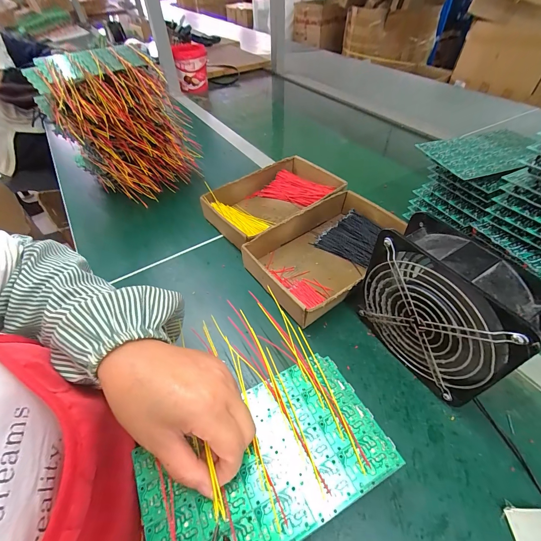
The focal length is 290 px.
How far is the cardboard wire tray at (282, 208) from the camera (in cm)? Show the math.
Endpoints: (214, 227), (320, 166)
Physical span: about 22.3 cm
Span in pixels = sqrt((320 - 214)^2 + (227 - 166)^2) = 122 px
Distance = focal length * physical span / span in pixels = 290 * 22.3 / 122 = 53.0 cm
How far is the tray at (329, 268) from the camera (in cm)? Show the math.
Endpoints: (288, 314), (394, 214)
Physical span: about 21.9 cm
Span in pixels = sqrt((394 - 288)^2 + (314 - 214)^2) = 146 px
Distance = focal length * physical span / span in pixels = 290 * 21.9 / 146 = 43.5 cm
